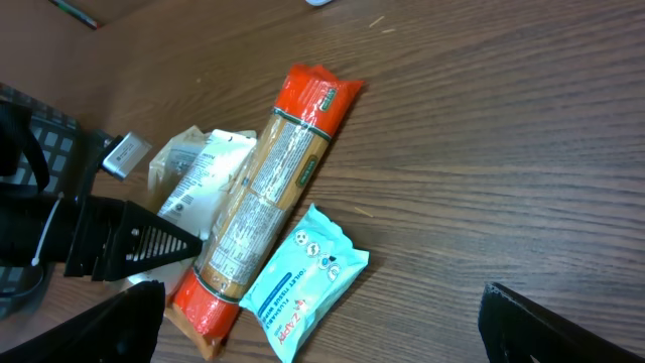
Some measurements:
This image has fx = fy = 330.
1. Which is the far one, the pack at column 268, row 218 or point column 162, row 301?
the pack at column 268, row 218
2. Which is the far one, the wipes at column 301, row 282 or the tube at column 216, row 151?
the tube
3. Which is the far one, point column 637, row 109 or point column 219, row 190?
point column 219, row 190
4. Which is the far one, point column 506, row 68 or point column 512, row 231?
point column 506, row 68
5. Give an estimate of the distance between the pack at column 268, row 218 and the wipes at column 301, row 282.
approximately 72 millimeters
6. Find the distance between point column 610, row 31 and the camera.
approximately 238 millimeters
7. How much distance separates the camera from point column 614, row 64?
approximately 230 millimeters
